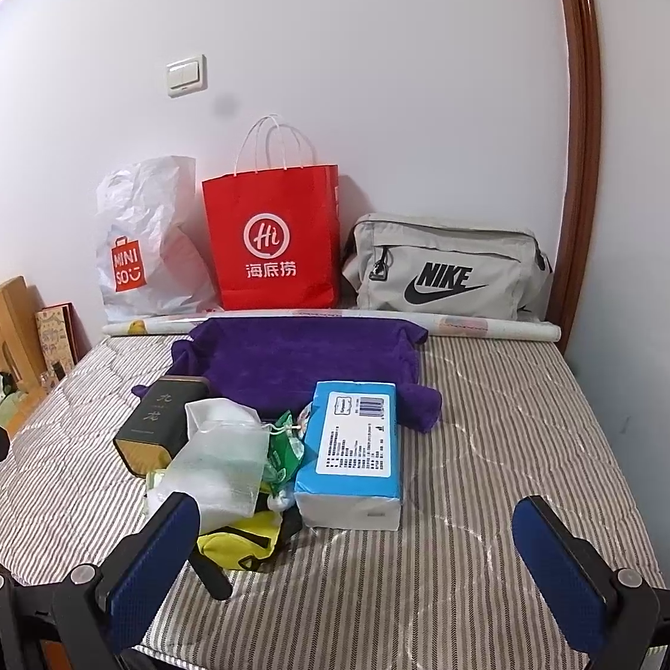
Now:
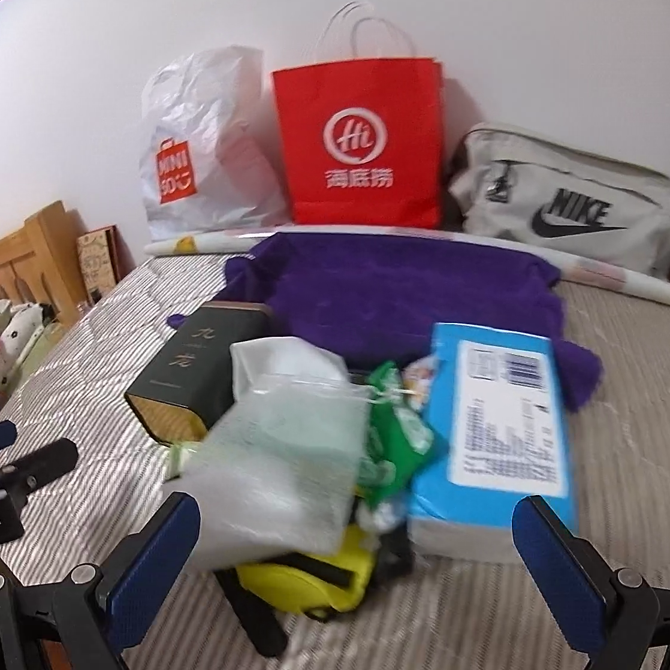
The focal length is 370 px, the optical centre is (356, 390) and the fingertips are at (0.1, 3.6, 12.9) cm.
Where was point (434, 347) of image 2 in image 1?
[313, 398]
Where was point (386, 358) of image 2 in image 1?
[286, 409]
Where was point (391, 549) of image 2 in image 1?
[290, 522]
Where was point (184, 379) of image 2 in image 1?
[155, 427]
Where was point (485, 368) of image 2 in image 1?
[344, 408]
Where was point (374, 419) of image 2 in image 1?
[274, 444]
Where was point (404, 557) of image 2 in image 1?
[295, 521]
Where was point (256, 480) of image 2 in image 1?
[204, 482]
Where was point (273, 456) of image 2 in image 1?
[213, 470]
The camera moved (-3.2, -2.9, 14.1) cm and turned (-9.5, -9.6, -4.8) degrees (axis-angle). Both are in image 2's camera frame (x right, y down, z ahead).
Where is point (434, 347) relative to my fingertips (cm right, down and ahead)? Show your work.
In image 1: (313, 398)
Lens distortion: small
With the camera's turn undone = (313, 398) rotated by (9.5, 9.6, 4.8) degrees = (377, 335)
Disparity in x = 377 - 434 = -57 px
Pixels from centre = 377 - 356 = 21 px
Depth = (focal length * move right - pixels from centre * move ahead) / disparity = (370 * (-3.2) - 21 * 14.1) / (-57) = (-1184 - 296.1) / (-57) = -1480.1 / (-57) = 26.0 cm
Right of the camera = (x - centre x) * depth / focal length = (434 - 356) * 26.0 / 370 = 5.5 cm
Down from the camera = (y - centre y) * depth / focal length = (347 - 390) * 26.0 / 370 = -3.0 cm
Offset = (right, down, depth) - fingertips = (5.5, -3.0, 26.0) - (0.1, 3.6, 12.9) = (5.4, -6.6, 13.1) cm
Between the fingers? no
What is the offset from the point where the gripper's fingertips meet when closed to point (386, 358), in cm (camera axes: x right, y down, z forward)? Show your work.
In image 1: (286, 409)
Lens distortion: small
With the camera's turn undone = (286, 409) rotated by (9.5, 9.6, 4.8) degrees = (350, 344)
Disparity in x = 350 - 386 = -36 px
Pixels from centre = 350 - 356 = -6 px
Depth = (focal length * move right - pixels from centre * move ahead) / disparity = (370 * (-3.2) - (-6) * 14.1) / (-36) = (-1184 - (-84.6)) / (-36) = -1099.4 / (-36) = 30.5 cm
Right of the camera = (x - centre x) * depth / focal length = (386 - 356) * 30.5 / 370 = 2.5 cm
Down from the camera = (y - centre y) * depth / focal length = (358 - 390) * 30.5 / 370 = -2.6 cm
Offset = (right, down, depth) - fingertips = (2.5, -2.6, 30.5) - (0.1, 3.6, 12.9) = (2.4, -6.2, 17.6) cm
Between the fingers? no
